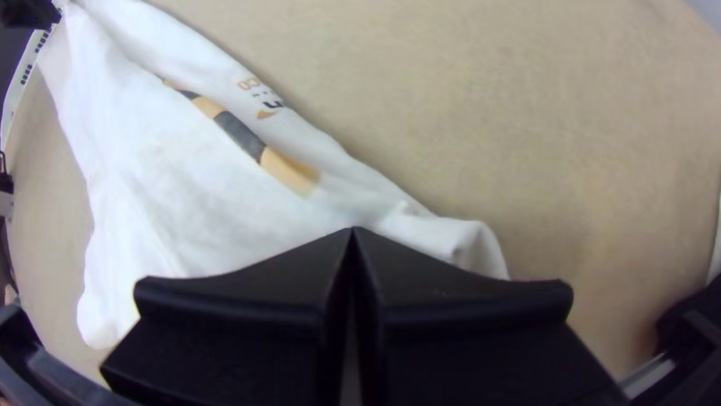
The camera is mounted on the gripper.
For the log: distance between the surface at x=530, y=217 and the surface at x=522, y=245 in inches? around 0.5 inches
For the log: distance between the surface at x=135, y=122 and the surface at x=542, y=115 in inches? around 9.7 inches
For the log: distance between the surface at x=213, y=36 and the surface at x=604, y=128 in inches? around 9.6 inches
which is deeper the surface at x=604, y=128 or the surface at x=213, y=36 the surface at x=213, y=36
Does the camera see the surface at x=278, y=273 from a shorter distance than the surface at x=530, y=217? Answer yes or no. yes
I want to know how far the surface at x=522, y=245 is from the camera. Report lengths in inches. around 4.8 inches
